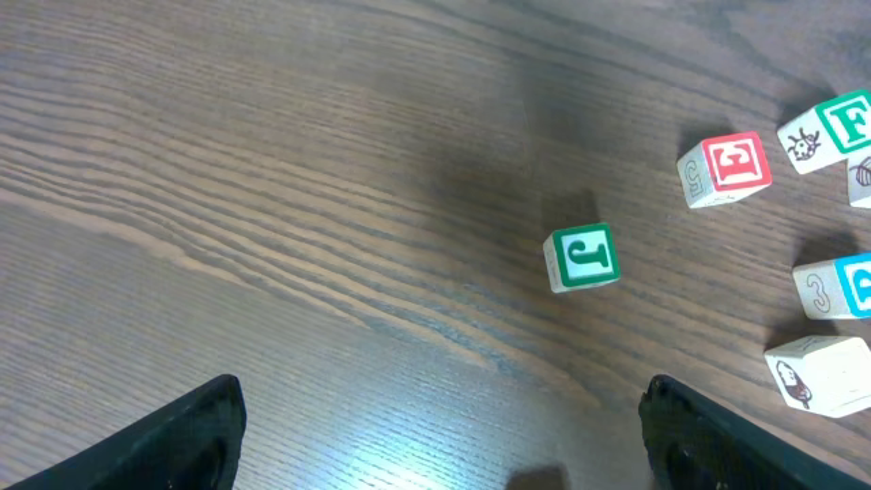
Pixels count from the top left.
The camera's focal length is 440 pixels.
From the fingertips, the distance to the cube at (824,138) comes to 26.3 centimetres.
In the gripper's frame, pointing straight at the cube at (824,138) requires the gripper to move up.
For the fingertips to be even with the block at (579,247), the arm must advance 13.3 centimetres.
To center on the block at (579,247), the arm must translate right.
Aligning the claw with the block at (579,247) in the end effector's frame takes 7.3 centimetres to the right and 2.8 centimetres down.
